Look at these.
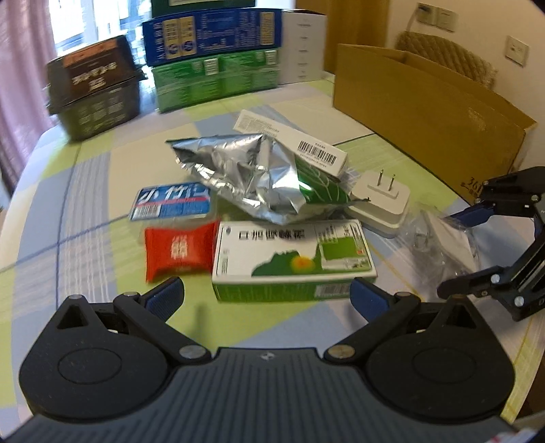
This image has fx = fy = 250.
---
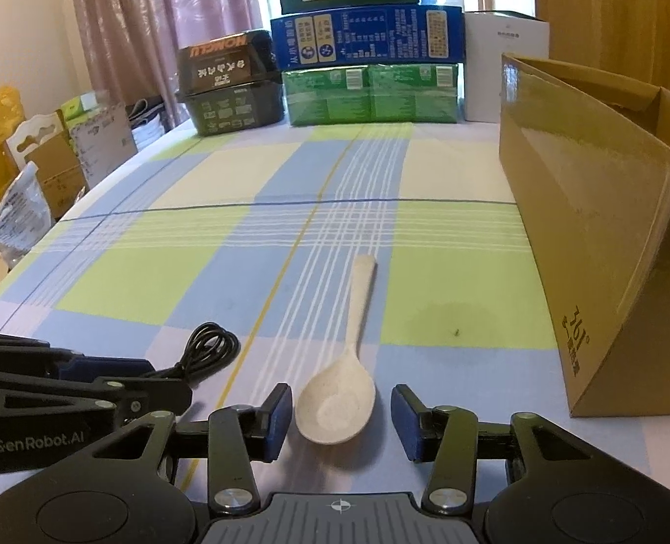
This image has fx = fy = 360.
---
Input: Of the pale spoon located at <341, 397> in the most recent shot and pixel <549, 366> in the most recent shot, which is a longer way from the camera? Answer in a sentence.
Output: Pixel <549, 366> in the most recent shot is further away.
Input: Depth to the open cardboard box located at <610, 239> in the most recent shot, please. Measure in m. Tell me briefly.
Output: Around 0.117 metres.
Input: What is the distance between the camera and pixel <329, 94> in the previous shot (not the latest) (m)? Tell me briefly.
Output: Around 0.502 metres.
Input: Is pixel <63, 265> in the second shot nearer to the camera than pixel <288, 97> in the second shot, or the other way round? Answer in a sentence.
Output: That would be pixel <63, 265> in the second shot.
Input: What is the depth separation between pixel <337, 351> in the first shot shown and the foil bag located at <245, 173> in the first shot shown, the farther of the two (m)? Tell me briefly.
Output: About 0.149 metres further away.
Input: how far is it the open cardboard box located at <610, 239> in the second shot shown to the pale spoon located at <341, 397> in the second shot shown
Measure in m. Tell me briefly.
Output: Best guess: 0.130 metres.
